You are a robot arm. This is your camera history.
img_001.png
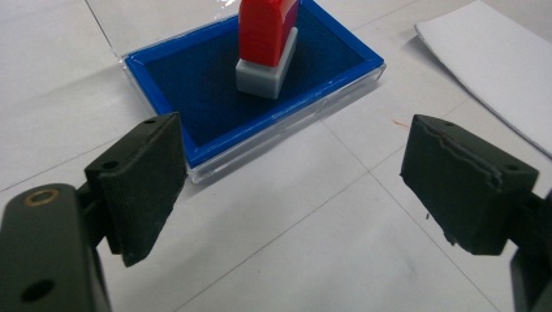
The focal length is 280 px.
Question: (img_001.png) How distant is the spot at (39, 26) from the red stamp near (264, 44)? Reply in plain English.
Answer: I'd say 6.8 inches.

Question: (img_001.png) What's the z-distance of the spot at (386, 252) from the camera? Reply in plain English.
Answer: I'd estimate 5.2 inches.

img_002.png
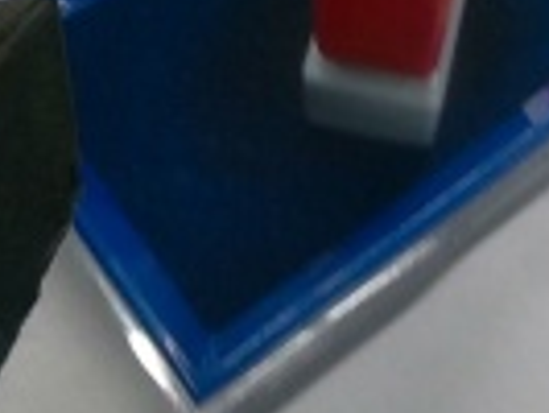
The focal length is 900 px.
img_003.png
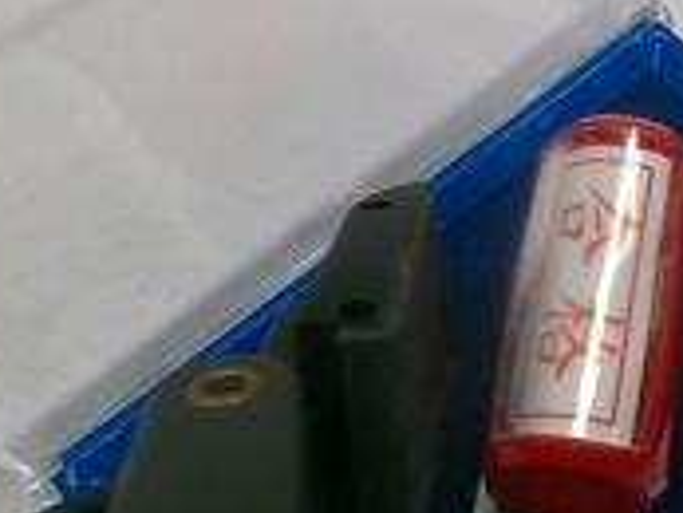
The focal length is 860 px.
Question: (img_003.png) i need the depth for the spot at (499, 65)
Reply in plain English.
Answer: About 7.0 inches.

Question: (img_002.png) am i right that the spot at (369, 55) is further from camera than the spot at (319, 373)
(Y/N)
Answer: N.

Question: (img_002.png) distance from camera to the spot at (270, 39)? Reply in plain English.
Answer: Around 6.5 inches.

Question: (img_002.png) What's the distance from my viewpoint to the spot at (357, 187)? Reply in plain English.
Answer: Roughly 6.1 inches.

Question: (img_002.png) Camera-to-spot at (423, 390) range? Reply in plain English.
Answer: The camera is 6.2 inches from the spot at (423, 390).

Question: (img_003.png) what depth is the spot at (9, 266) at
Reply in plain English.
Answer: Looks like 7.0 inches.

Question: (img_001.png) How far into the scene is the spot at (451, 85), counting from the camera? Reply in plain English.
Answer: I'd say 7.4 inches.

